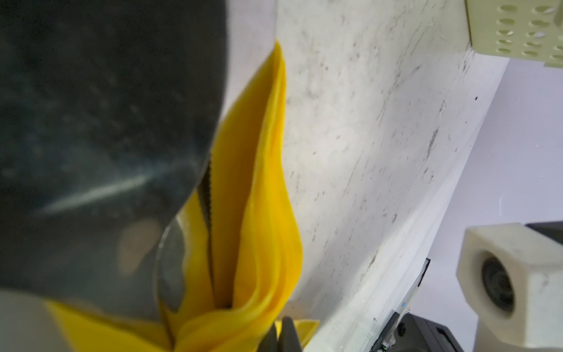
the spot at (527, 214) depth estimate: 497mm
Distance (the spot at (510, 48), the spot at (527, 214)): 472mm
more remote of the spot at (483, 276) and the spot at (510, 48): the spot at (510, 48)
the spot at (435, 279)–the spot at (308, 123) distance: 726mm
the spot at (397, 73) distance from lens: 124mm
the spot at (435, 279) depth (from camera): 640mm
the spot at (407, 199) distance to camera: 232mm
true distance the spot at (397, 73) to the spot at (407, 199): 141mm
